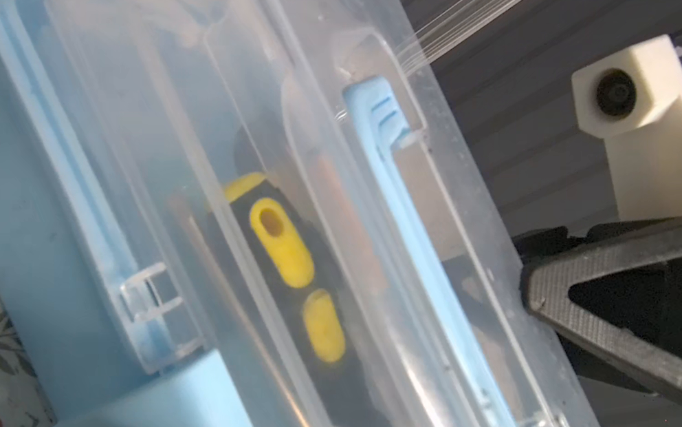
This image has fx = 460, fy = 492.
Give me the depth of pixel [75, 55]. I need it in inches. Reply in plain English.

It's roughly 4.1 inches from the lens.

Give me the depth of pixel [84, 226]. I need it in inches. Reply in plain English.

It's roughly 4.0 inches from the lens.

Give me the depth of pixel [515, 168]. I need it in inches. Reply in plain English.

It's roughly 29.1 inches from the lens.

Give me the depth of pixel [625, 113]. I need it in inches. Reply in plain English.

It's roughly 9.2 inches from the lens.

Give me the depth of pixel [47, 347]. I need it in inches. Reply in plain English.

It's roughly 5.0 inches from the lens.

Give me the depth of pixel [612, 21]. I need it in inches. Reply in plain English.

It's roughly 27.9 inches from the lens.

